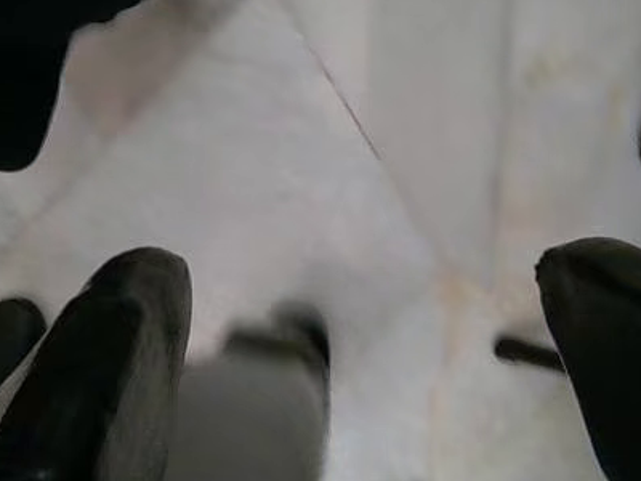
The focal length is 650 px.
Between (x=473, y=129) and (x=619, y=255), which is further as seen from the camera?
(x=473, y=129)

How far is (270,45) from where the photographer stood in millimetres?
604

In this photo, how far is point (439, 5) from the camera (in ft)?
1.991

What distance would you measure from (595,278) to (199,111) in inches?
21.75

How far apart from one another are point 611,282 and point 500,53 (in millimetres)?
571

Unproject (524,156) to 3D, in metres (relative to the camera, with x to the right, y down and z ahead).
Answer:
(0.189, -0.079, 0.612)

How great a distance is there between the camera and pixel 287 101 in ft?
1.987

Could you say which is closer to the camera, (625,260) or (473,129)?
(625,260)

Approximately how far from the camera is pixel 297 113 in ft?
1.989

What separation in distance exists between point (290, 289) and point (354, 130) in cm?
16.1

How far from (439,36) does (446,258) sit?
0.209 m

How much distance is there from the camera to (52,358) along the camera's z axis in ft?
0.212

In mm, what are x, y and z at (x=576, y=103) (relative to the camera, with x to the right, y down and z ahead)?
(236, -128, 612)

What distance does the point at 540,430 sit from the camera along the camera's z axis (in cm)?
62.1

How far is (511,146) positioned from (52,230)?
1.448 ft

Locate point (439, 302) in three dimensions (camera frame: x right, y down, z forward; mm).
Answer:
(110, 56, 615)

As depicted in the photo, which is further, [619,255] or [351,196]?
[351,196]

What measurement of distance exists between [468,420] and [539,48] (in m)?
0.352

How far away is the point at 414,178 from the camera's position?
61.1 centimetres

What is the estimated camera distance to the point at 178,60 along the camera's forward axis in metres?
0.601

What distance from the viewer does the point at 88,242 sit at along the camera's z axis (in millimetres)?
604
